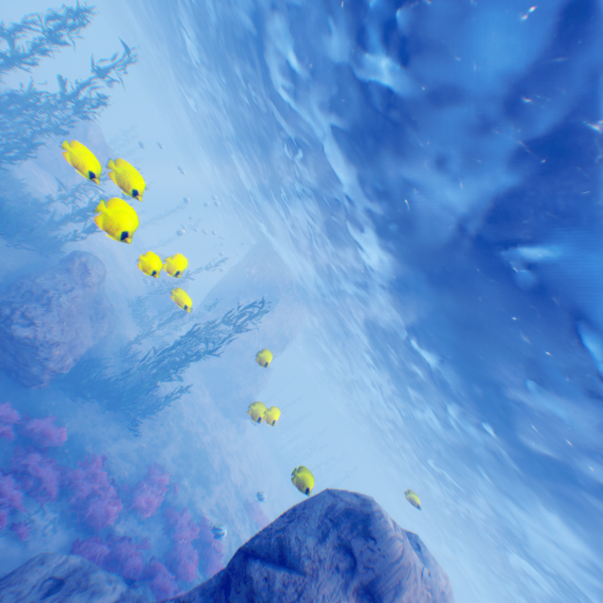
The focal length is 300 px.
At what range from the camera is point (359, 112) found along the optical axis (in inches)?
387

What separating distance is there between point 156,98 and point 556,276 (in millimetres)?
56099

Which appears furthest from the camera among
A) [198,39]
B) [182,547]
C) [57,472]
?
[198,39]

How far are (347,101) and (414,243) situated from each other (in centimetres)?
533

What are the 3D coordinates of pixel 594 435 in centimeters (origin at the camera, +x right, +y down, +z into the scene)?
(844, 387, 870)

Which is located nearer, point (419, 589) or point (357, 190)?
point (419, 589)

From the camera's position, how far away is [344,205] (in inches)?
551

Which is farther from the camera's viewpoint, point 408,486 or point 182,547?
point 408,486

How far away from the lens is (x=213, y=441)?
20938 mm

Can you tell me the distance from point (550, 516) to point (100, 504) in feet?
58.9

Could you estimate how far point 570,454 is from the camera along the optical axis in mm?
9953

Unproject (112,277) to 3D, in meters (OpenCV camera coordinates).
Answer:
(-13.32, -1.69, 21.27)

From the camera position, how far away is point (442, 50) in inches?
259

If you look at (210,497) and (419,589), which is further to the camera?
(210,497)

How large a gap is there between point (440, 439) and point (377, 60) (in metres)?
20.6

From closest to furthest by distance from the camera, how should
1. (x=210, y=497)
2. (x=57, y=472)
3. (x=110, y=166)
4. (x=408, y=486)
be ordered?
(x=110, y=166) < (x=57, y=472) < (x=210, y=497) < (x=408, y=486)

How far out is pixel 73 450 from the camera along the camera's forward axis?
1088 centimetres

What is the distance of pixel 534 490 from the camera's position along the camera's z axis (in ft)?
42.9

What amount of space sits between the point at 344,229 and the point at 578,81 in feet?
34.7

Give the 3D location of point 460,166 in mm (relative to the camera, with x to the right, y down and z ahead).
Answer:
(4071, -3467, 7730)

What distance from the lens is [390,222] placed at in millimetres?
11617

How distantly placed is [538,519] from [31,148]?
27.7m

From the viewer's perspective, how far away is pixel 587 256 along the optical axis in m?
6.31
